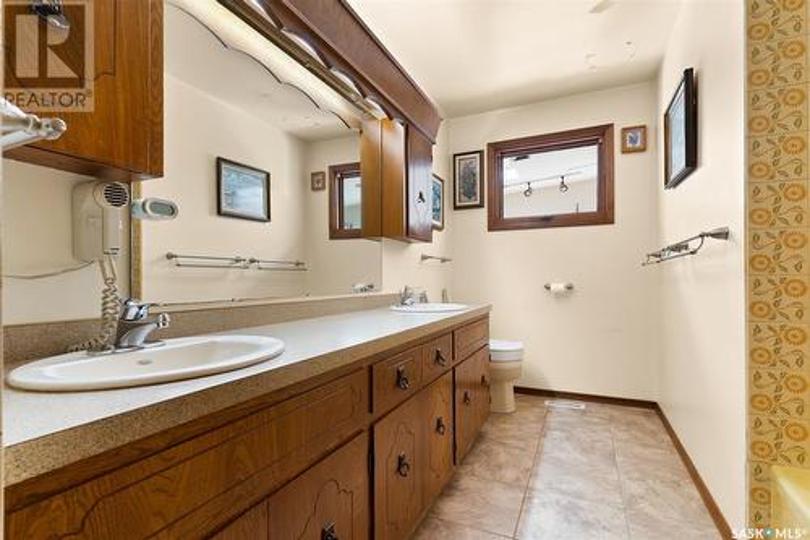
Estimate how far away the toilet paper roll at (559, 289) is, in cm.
303.6
